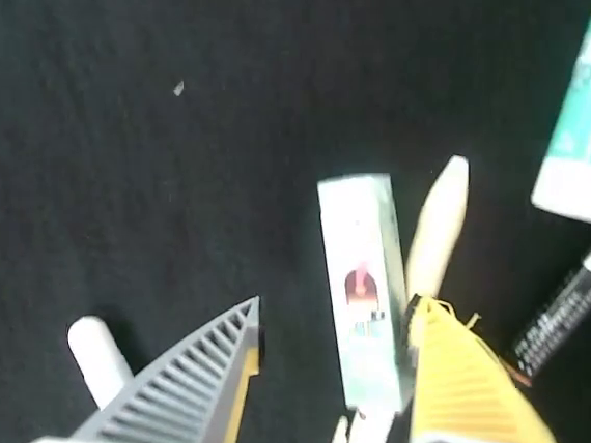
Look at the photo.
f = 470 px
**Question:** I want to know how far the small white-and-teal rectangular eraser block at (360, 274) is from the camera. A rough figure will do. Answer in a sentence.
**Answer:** The small white-and-teal rectangular eraser block at (360, 274) sits 13 cm from the camera.

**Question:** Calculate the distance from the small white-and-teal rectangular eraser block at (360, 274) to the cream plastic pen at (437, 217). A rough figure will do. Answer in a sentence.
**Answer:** The real-world distance between the small white-and-teal rectangular eraser block at (360, 274) and the cream plastic pen at (437, 217) is approximately 3 cm.

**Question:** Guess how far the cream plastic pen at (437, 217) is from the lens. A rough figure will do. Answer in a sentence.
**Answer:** In camera coordinates, the cream plastic pen at (437, 217) has a depth of 14 cm.

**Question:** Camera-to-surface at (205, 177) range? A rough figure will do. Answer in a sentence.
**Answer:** Along the camera's viewing axis, the surface at (205, 177) is 14 cm out.

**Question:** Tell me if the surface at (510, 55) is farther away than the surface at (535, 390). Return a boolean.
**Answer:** false

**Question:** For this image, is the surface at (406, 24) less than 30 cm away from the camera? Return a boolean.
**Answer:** true

